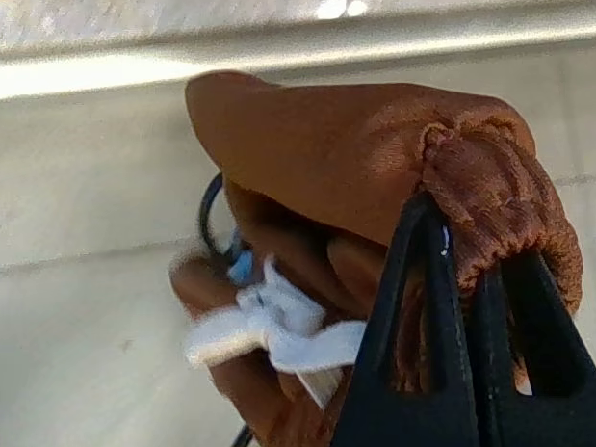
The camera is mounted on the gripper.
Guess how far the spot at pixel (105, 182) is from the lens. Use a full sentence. The spot at pixel (105, 182) sits 1.092m from the camera.
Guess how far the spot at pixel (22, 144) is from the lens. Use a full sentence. The spot at pixel (22, 144) sits 1.093m from the camera.
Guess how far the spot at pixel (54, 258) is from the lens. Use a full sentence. The spot at pixel (54, 258) sits 1.086m from the camera.
